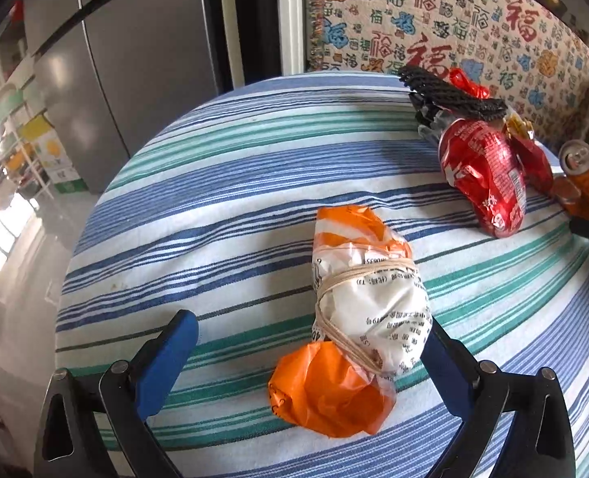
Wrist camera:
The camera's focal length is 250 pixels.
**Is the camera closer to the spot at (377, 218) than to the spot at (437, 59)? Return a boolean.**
True

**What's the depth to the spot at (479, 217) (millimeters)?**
132

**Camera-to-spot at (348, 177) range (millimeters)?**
168

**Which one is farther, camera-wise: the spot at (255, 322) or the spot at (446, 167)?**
spot at (446, 167)

